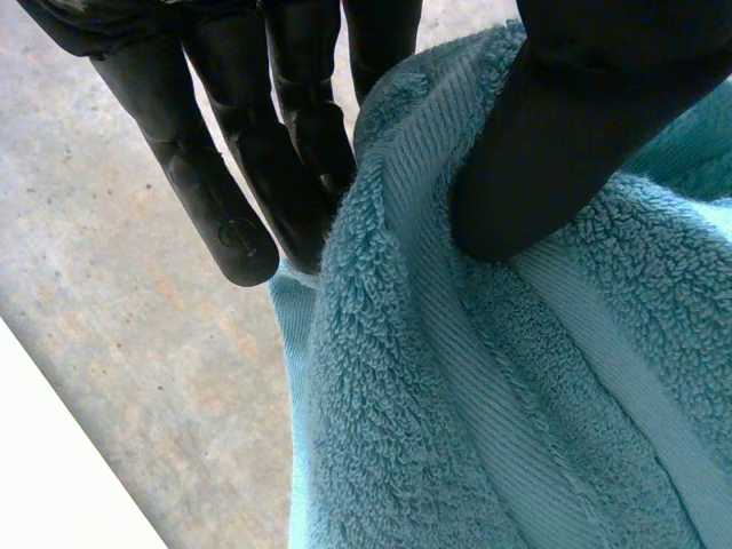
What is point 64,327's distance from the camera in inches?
27.45

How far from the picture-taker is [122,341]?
698 millimetres

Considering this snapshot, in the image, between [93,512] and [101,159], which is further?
[101,159]

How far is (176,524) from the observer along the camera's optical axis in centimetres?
67.0

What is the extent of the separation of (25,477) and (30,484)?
1.2 cm

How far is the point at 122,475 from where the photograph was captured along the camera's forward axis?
0.673 metres

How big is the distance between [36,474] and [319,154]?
705mm

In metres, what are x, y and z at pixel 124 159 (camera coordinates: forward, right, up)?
(0.731, -0.399, 0.195)

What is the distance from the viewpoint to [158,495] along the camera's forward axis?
2.209ft

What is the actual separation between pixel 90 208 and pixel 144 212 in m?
0.086

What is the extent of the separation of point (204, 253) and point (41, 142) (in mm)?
327

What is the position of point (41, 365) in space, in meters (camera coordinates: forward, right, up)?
(0.688, -0.503, -0.135)

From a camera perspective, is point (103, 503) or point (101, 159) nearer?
point (103, 503)

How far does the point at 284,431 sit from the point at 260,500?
10.7cm

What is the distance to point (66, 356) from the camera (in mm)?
692

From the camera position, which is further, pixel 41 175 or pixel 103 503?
pixel 41 175

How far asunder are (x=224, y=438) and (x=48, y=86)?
0.645m

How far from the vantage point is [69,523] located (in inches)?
23.02

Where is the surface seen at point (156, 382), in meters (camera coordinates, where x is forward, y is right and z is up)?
(0.694, -0.328, -0.162)

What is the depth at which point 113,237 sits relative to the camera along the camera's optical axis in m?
0.717

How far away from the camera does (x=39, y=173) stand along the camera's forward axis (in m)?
0.721
